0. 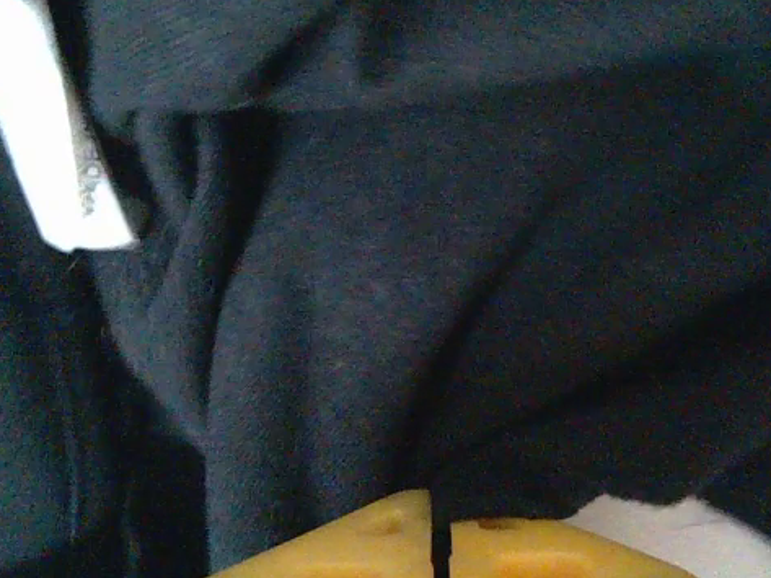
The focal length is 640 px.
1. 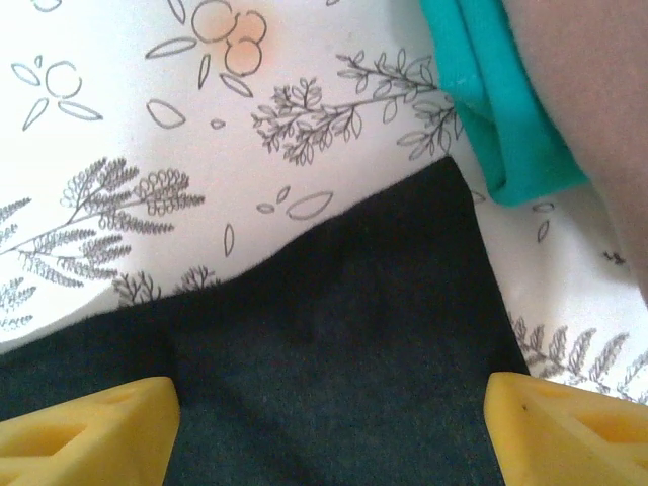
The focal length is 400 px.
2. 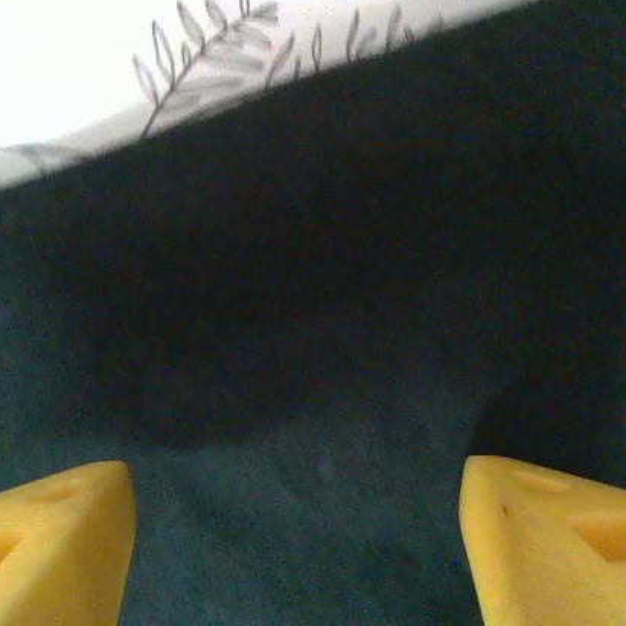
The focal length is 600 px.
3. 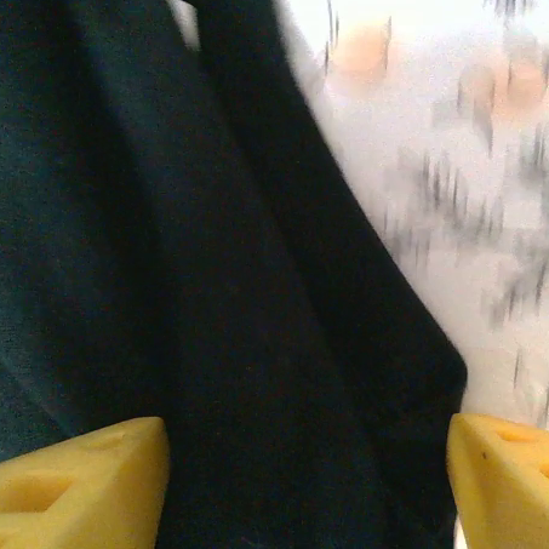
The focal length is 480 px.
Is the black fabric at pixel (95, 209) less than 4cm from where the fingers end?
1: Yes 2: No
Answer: 2
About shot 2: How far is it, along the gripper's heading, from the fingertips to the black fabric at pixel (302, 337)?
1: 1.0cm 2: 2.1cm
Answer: 1
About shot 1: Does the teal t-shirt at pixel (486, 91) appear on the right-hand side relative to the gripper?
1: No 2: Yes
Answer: 2
